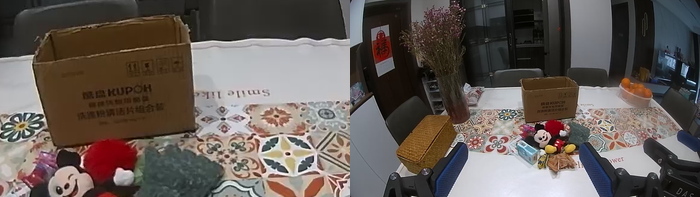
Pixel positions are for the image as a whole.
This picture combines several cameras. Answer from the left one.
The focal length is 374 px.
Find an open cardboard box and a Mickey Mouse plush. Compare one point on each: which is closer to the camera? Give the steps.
Open cardboard box: at (117, 83), depth ~ 54.0 cm
Mickey Mouse plush: at (92, 189), depth ~ 44.9 cm
Compare the depths: 44.9 < 54.0
Answer: Mickey Mouse plush
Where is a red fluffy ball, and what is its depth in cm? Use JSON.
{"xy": [110, 159], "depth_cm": 48.2}
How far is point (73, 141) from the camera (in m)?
0.587
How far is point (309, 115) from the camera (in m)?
0.618
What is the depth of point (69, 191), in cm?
44.2
